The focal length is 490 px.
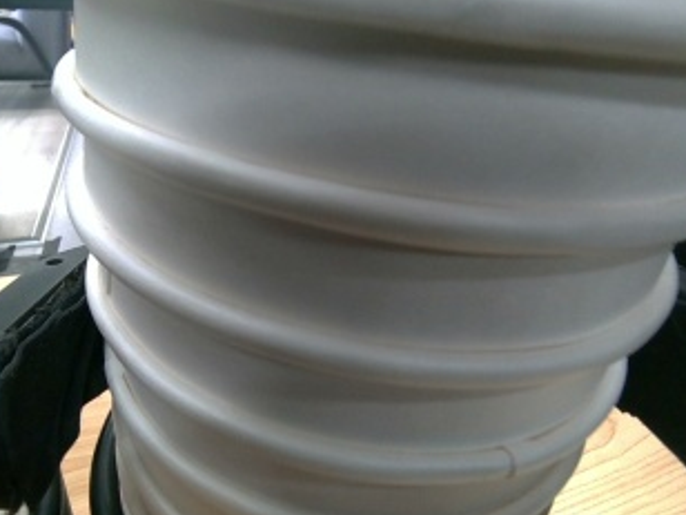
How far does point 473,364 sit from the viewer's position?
0.151ft

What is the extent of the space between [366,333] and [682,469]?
1.060ft

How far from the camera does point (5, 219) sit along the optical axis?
1.63m

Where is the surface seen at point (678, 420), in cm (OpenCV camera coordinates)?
(5.1, 2.5, 7.9)

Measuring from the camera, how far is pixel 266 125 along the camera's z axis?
0.04m

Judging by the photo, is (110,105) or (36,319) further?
(36,319)

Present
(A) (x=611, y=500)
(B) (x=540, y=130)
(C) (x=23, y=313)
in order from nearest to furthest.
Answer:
(B) (x=540, y=130), (C) (x=23, y=313), (A) (x=611, y=500)

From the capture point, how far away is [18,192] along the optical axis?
5.936ft

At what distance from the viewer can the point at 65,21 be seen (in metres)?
2.78

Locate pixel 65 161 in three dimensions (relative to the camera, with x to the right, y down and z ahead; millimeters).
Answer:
(-1284, -444, 2116)

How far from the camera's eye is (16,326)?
63 mm

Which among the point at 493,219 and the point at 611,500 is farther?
the point at 611,500

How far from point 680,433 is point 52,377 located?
0.10 m

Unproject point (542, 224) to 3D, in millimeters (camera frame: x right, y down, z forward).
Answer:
(16, -3, 41)

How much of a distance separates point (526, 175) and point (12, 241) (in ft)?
6.11

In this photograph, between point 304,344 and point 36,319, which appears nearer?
point 304,344

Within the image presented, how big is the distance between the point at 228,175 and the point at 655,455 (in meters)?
0.34

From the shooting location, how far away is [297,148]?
0.04 m

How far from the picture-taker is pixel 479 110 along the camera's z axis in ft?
0.12

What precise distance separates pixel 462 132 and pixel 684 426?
6.9 centimetres

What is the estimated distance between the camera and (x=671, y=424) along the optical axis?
3.16 inches

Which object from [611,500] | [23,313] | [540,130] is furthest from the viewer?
[611,500]

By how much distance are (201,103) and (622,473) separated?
0.32 m
